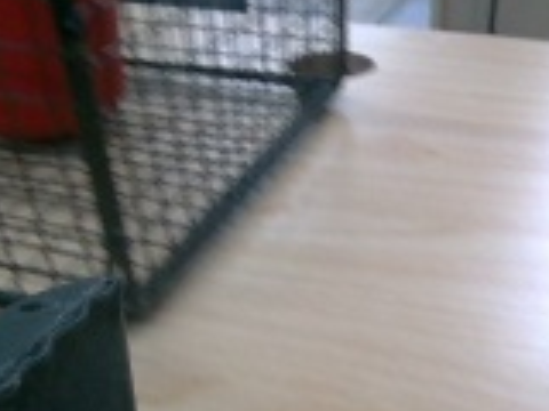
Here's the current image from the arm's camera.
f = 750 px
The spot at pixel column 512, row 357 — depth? 203 millimetres
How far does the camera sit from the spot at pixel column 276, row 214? 287 millimetres
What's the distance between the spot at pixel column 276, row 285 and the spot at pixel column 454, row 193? 90 millimetres
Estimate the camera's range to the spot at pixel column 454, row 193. 292 millimetres
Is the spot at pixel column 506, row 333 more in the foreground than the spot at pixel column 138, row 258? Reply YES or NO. YES
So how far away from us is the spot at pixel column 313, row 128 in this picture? 355 millimetres
